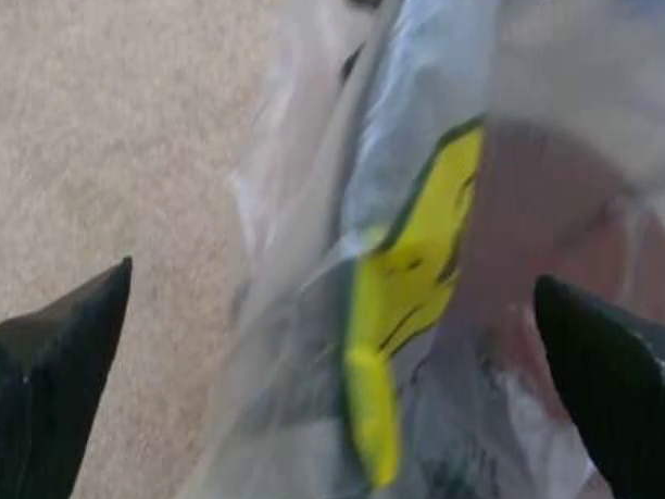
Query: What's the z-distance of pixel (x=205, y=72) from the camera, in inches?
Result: 14.0 in
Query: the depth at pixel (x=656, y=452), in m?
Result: 0.100 m
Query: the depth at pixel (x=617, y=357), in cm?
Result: 11.0 cm
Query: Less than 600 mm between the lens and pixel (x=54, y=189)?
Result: yes
